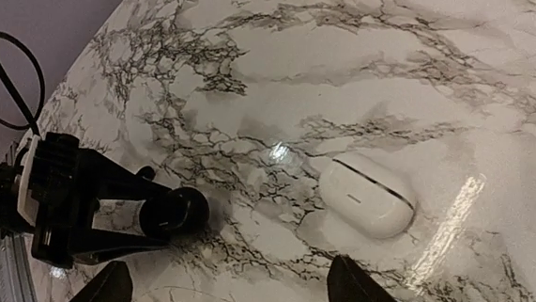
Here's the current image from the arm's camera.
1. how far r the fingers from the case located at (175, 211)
14.7 cm
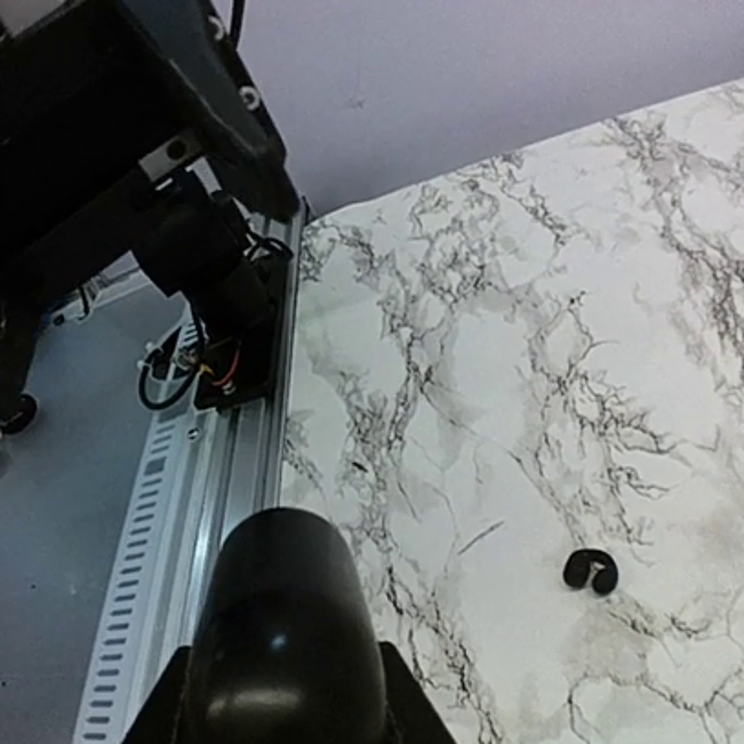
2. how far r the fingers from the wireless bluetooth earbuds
22.3 cm
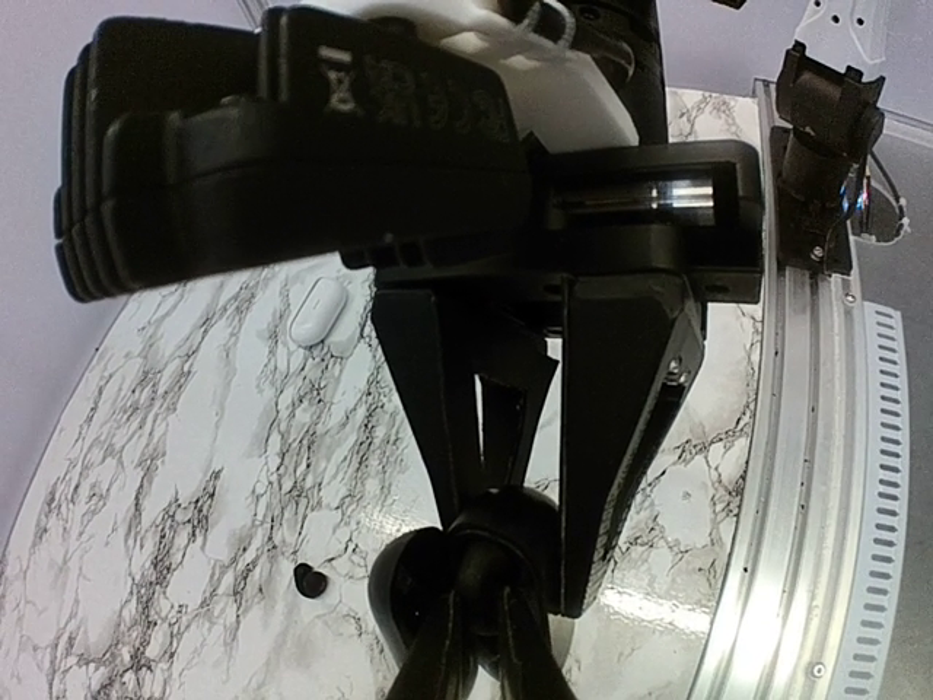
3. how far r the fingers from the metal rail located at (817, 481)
28.0 cm
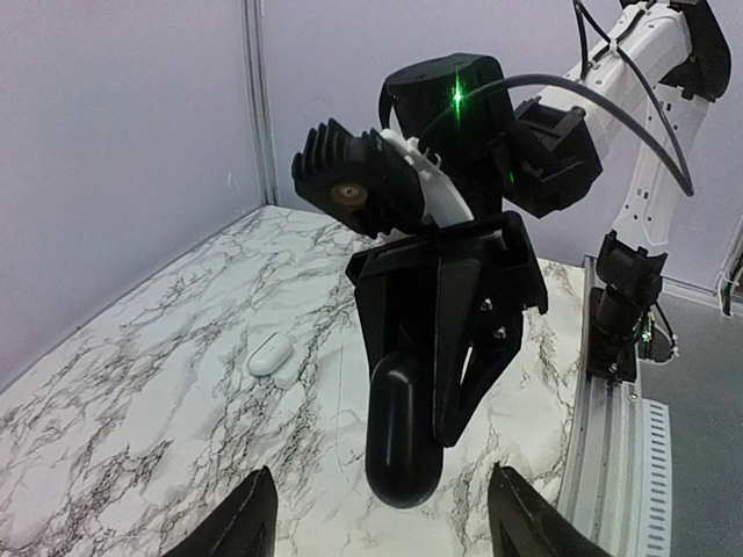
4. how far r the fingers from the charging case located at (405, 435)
4.7 cm
